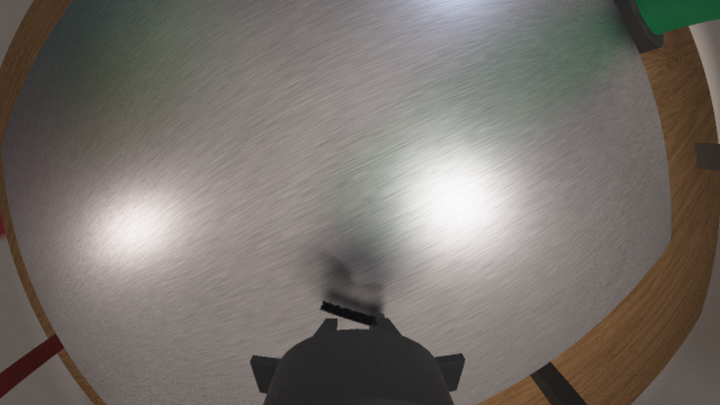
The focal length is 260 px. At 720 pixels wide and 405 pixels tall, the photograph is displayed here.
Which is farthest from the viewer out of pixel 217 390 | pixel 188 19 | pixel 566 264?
pixel 217 390

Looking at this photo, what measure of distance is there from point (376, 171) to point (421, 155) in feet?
0.098

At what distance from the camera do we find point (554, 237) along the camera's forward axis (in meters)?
0.167

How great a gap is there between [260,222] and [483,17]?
0.216 m

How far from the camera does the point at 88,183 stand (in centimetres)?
15.9

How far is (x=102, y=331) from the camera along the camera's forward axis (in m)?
0.187

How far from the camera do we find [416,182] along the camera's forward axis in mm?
161

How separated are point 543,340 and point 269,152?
0.287 m

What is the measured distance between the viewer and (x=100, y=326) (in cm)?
18.6

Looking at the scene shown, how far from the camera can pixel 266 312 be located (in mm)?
175

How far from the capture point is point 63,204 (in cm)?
16.2

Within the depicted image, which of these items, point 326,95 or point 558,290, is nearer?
point 326,95

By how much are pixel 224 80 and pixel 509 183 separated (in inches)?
8.24

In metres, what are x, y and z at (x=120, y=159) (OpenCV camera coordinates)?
(-0.206, -0.037, 0.157)

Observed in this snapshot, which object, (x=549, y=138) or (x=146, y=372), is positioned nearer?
(x=549, y=138)

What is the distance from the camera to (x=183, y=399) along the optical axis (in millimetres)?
198

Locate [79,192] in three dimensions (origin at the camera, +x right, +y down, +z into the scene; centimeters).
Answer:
(-29.6, -1.0, 16.1)
